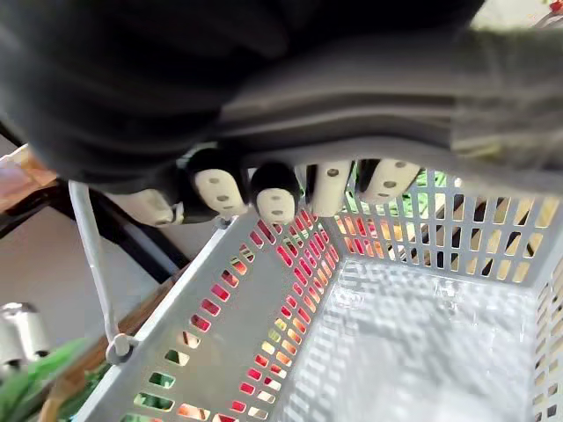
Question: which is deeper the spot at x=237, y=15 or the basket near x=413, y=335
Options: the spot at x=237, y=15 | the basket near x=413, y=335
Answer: the basket near x=413, y=335

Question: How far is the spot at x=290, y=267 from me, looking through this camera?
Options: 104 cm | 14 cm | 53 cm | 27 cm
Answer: 27 cm

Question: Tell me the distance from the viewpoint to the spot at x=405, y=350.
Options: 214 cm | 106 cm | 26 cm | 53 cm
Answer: 26 cm

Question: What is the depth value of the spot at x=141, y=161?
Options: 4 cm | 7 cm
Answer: 7 cm

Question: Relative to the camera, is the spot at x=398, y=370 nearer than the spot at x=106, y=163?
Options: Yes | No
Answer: No

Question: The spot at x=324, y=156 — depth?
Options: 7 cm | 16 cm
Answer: 7 cm

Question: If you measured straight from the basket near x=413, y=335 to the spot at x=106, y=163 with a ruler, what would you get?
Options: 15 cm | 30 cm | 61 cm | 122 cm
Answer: 30 cm

